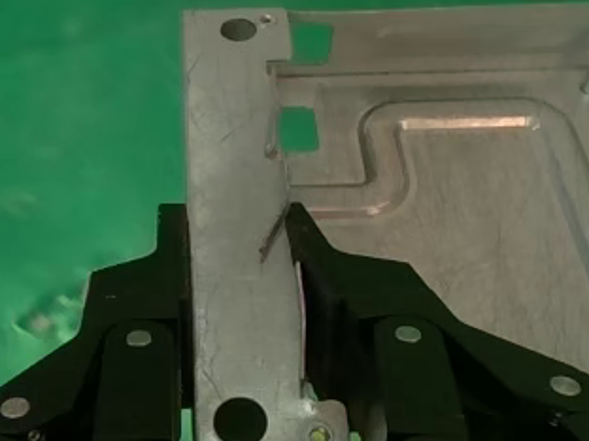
Taking the spot at pixel column 286, row 317 as the reference, the embossed plate located at column 493, row 223 is farther away by 5.3cm.
Weighing the spot at pixel column 112, row 161 against the spot at pixel column 225, row 345 for camera distance, the nearer is the spot at pixel column 225, row 345.
The spot at pixel column 588, row 321 has a depth from the camera of 18.4cm.
The camera sees the spot at pixel column 117, row 34 at a depth of 31.3cm.
The distance between the lens and the spot at pixel column 395, row 421 is 10.6cm.
Between the spot at pixel column 112, row 161 and the embossed plate located at column 493, row 223, the distance is 15.1cm.
Seen from the camera, the spot at pixel column 348, row 272 lies at a depth of 13.9cm.
The actual distance between the spot at pixel column 588, row 321 and the spot at pixel column 225, row 345 is close to 8.5cm.
